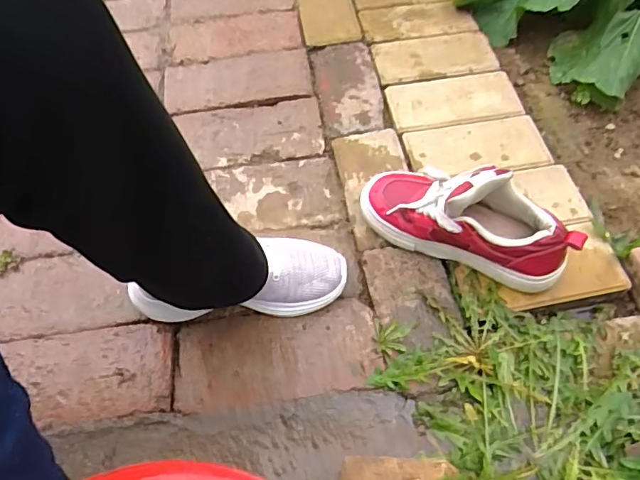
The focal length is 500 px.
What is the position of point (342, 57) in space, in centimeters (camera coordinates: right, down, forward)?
(3.6, -29.2, 80.6)

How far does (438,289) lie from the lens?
23.82 inches

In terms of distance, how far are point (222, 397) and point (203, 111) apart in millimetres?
436

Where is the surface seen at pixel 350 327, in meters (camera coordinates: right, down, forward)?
(0.036, 0.103, 0.588)

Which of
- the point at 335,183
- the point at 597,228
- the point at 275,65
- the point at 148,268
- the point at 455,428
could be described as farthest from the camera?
the point at 275,65

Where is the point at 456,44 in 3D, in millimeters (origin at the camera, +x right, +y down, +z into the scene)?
(218, -313, 805)

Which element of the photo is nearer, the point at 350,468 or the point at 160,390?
the point at 350,468

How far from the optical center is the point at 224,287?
0.50 metres

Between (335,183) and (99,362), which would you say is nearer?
(99,362)

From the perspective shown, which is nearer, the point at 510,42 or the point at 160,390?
the point at 160,390

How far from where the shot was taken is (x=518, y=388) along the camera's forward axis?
540 millimetres

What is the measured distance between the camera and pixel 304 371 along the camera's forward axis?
1.847 feet

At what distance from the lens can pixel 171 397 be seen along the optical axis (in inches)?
21.82

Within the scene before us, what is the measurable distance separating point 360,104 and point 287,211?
8.23 inches

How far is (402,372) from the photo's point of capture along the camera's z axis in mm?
549

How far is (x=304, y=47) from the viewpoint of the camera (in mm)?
822

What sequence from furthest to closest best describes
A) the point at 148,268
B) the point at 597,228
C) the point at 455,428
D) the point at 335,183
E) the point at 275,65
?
the point at 275,65 > the point at 335,183 > the point at 597,228 > the point at 455,428 > the point at 148,268

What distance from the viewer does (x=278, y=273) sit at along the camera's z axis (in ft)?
1.84

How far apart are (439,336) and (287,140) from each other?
1.155 feet

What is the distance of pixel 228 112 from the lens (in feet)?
2.52

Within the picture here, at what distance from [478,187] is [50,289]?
1.720ft

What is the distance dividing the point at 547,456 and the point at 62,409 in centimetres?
51.0

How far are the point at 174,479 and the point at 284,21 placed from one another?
2.414 feet
